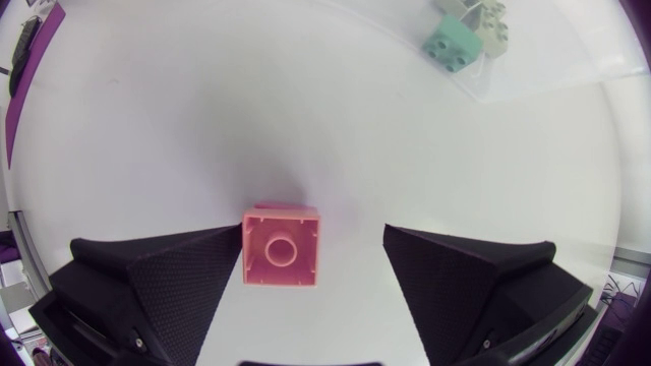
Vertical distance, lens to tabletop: 135 millimetres
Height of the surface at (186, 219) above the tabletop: 0 millimetres
